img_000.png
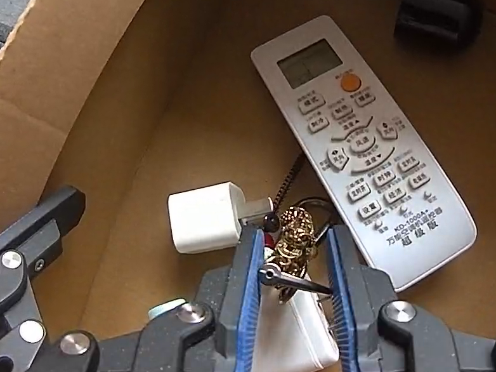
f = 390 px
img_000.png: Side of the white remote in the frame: right.
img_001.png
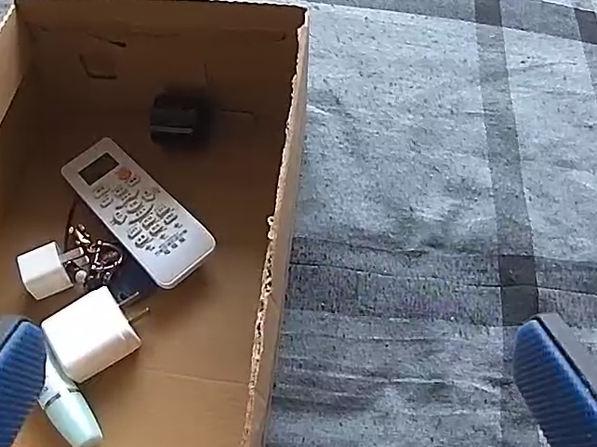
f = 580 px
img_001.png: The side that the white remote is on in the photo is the left.
